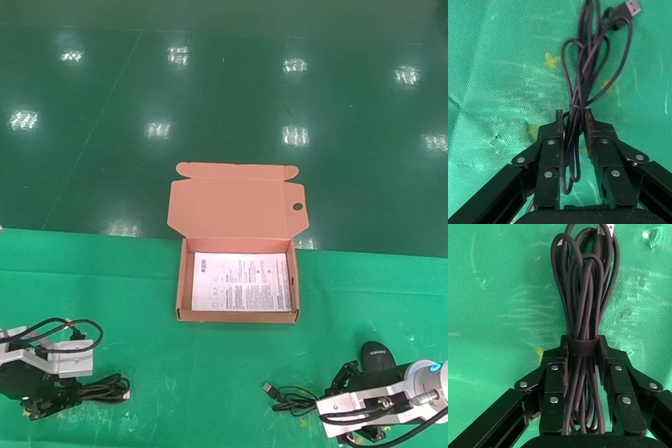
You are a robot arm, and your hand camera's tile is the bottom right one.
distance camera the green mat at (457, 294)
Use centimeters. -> Roughly 17.2 cm.
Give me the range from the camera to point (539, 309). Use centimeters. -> I'd say 16.8 cm.
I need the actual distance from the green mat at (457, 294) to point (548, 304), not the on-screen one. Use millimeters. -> It's about 76 mm.
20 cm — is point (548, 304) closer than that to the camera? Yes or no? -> yes
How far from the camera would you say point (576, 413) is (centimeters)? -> Roughly 16.2 cm.
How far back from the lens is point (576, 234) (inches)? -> 6.0 in from the camera.
